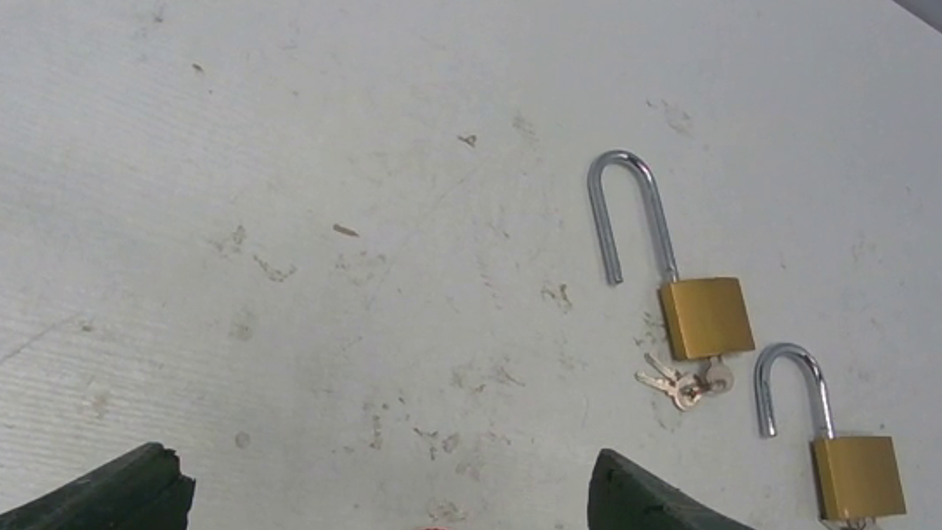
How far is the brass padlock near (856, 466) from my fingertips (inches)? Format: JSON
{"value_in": 16.8}
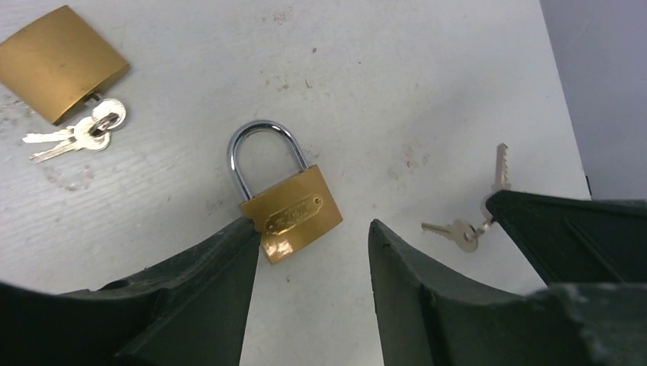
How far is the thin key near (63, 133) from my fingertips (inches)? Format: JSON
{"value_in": 6.7}
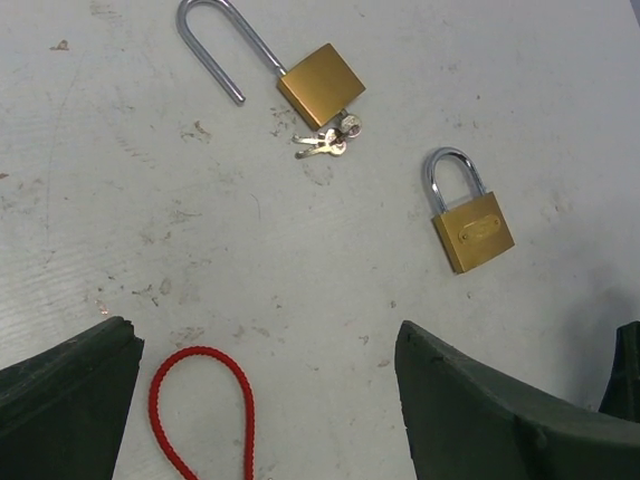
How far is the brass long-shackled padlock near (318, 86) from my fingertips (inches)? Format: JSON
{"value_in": 10.0}
